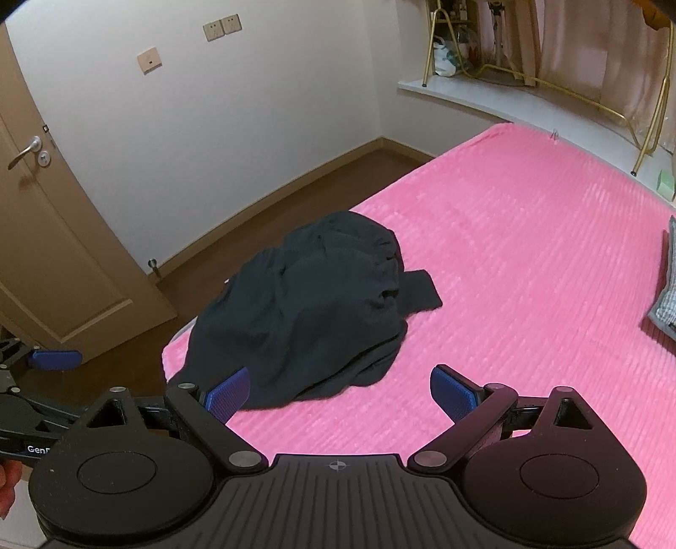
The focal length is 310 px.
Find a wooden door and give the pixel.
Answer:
(50, 236)

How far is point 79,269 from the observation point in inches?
38.55

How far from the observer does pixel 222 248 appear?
1.64 meters

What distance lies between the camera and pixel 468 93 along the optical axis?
1291 mm

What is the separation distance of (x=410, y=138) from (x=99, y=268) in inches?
72.27

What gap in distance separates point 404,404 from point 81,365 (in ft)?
5.84

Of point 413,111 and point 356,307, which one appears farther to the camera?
point 413,111

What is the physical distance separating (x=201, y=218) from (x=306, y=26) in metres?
1.18

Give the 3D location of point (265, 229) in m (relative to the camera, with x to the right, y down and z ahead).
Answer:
(-0.412, -0.354, 1.670)

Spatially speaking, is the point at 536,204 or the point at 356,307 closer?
the point at 356,307

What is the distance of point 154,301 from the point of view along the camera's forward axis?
1.28 m

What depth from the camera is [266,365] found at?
0.51 metres

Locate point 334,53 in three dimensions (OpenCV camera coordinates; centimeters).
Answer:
(-3.7, -130.8, 135.1)

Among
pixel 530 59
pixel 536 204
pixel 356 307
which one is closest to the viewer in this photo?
pixel 356 307

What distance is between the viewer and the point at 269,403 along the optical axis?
50.6 cm

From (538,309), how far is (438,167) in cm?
52.8

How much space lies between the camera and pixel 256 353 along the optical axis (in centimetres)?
52.4

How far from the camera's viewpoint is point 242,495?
4.6cm
